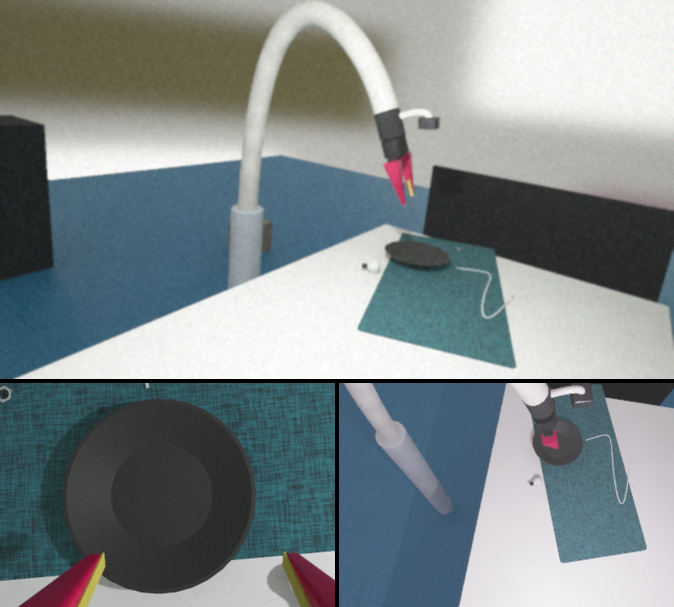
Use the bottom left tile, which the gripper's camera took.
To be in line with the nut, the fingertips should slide 16.3 cm left.
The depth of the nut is 31.3 cm.
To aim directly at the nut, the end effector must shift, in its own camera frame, up.
